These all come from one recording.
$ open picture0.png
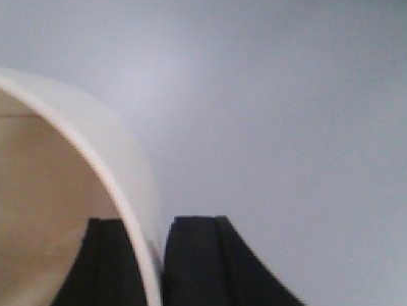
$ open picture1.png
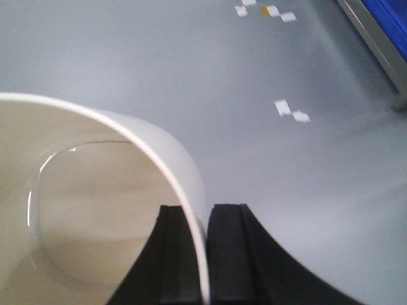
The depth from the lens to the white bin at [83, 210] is 17 centimetres.
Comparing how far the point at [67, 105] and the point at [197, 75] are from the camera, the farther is the point at [197, 75].
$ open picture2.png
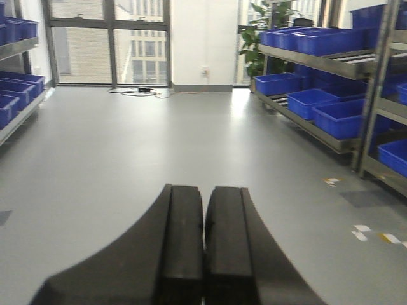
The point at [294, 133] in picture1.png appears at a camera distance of 127 centimetres.
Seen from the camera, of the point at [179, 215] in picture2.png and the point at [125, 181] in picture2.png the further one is the point at [125, 181] in picture2.png.
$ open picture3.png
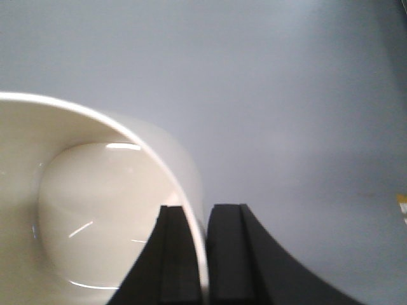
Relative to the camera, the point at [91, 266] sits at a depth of 16 centimetres.
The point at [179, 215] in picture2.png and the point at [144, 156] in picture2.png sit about 235 centimetres from each other.
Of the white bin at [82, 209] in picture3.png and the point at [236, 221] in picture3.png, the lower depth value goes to the point at [236, 221] in picture3.png.
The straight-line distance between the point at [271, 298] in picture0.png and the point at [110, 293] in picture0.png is 3 centimetres.
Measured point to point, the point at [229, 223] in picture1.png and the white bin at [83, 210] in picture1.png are 10 centimetres apart.
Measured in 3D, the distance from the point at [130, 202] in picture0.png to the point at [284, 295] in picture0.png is 5 centimetres.
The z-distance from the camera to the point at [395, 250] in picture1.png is 109 centimetres.
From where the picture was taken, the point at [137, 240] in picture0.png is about 10 centimetres away.
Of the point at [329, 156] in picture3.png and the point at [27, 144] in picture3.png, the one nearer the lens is the point at [27, 144] in picture3.png.
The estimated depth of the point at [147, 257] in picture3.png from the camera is 8 centimetres.
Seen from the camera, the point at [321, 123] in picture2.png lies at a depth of 243 centimetres.
